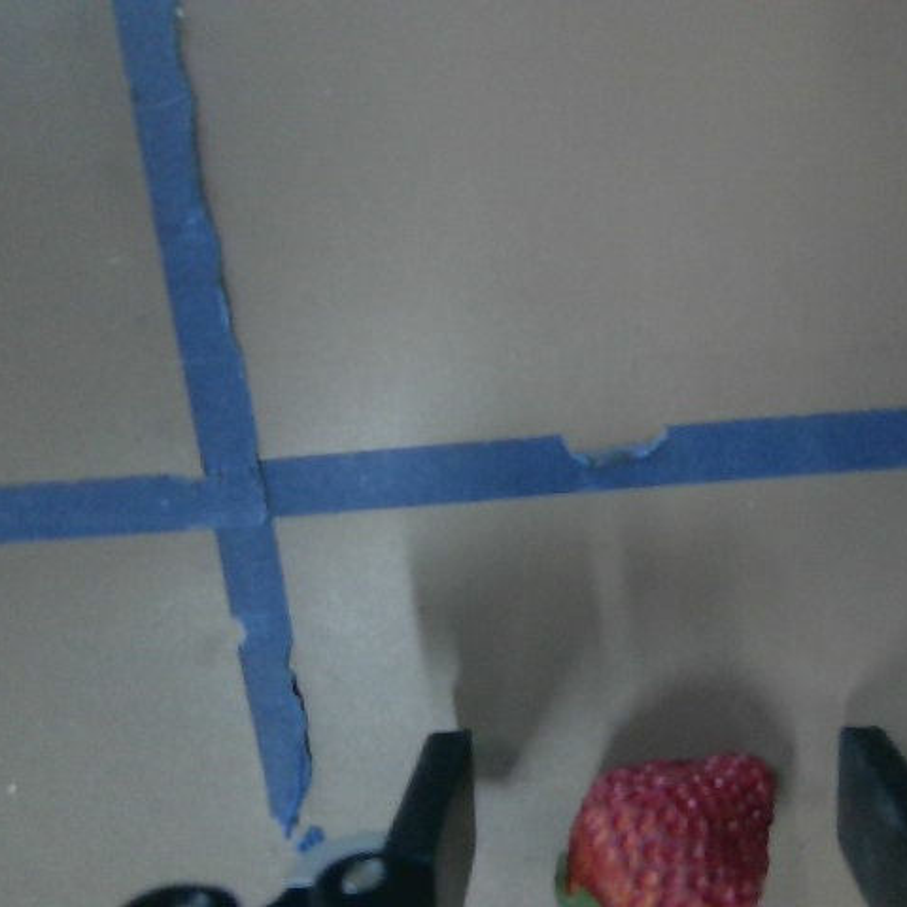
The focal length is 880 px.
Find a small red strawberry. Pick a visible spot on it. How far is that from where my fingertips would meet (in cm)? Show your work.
Where the fingertips would meet: at (652, 772), depth ~ 16.0 cm
Small red strawberry: at (666, 832), depth ~ 12.9 cm
Ahead = object depth - fingertip depth = 12.9 - 16.0 = -3.1 cm
Right of the fingertips ~ 0.0 cm
Down from the fingertips ~ -0.2 cm
Straight-line distance = sqrt(ahead**2 + right**2 + down**2) = sqrt((-3.1)**2 + 0.0**2 + (-0.2)**2) = 3.1 cm
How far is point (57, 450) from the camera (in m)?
0.143
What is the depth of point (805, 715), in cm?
15.0
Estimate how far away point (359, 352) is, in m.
0.138
